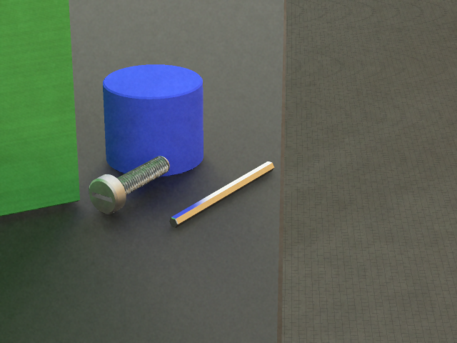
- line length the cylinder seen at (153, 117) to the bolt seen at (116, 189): 5.3 centimeters
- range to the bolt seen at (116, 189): 56.8 centimeters
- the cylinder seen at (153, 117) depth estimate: 60.3 centimeters
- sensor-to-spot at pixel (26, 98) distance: 55.2 centimeters
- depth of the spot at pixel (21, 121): 55.5 centimeters
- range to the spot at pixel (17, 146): 55.9 centimeters
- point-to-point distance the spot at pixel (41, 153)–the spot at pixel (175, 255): 8.7 centimeters
